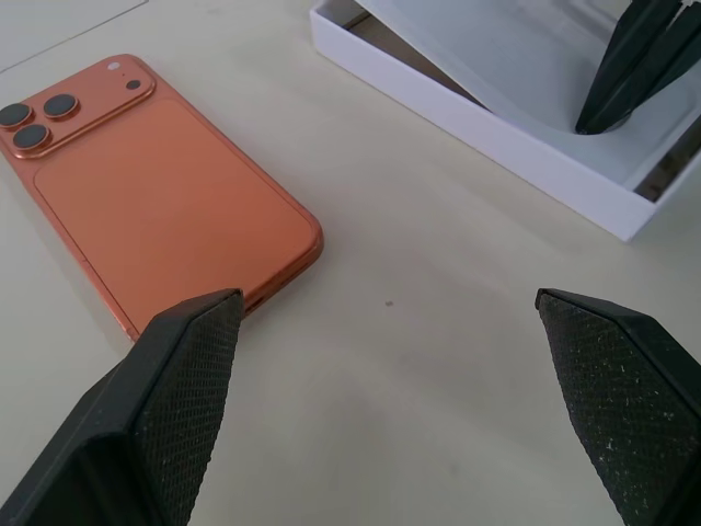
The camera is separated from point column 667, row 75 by 16.0 centimeters.
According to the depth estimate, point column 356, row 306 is 16.0 centimeters from the camera.
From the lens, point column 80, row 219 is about 17.6 centimeters away.
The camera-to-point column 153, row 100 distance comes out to 21.1 centimeters.
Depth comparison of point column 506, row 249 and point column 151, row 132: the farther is point column 151, row 132.
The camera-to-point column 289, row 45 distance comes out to 23.6 centimeters.
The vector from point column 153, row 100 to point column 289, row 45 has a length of 7.9 centimeters.
